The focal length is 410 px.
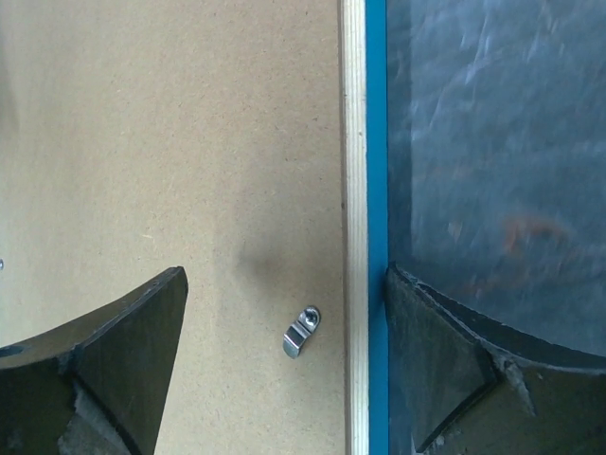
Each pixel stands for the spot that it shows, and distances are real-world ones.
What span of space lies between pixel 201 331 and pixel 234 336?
0.069 ft

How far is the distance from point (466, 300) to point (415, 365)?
4.3 centimetres

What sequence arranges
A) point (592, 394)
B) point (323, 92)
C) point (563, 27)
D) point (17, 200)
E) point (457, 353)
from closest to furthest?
point (592, 394)
point (457, 353)
point (563, 27)
point (323, 92)
point (17, 200)

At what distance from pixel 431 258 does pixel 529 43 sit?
0.245ft

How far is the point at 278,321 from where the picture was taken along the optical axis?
0.177 meters

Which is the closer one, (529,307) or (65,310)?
(529,307)

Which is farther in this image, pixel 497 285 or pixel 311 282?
pixel 311 282

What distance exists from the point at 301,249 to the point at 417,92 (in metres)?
0.074

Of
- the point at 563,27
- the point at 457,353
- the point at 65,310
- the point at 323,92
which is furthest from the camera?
the point at 65,310

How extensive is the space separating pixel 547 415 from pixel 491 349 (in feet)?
0.065

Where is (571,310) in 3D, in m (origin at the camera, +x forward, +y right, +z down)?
(0.127, 0.082, 0.025)

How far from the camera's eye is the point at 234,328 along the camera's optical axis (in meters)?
0.189

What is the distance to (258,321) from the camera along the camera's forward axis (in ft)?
0.597

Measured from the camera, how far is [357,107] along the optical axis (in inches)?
5.87

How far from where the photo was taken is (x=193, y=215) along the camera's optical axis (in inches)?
7.85

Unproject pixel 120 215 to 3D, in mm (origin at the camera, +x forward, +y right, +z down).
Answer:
(228, -104, -7)

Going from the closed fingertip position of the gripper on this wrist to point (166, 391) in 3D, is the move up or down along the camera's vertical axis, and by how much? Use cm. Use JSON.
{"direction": "down", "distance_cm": 3.2}

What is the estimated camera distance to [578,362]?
0.217 ft

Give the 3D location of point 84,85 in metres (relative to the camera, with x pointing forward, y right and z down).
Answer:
(0.240, -0.131, -0.085)

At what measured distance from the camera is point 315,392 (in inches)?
6.62

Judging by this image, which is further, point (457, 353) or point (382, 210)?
point (382, 210)

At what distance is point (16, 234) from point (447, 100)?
300mm

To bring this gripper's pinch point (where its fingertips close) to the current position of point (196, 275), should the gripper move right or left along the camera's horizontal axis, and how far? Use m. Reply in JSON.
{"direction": "left", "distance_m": 0.045}

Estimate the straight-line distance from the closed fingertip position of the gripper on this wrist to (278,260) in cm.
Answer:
2.7

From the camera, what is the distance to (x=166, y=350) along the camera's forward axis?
121 millimetres

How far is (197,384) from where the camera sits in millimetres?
202

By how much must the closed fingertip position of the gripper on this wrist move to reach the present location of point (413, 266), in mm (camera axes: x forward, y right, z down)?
(2, 47, -3)
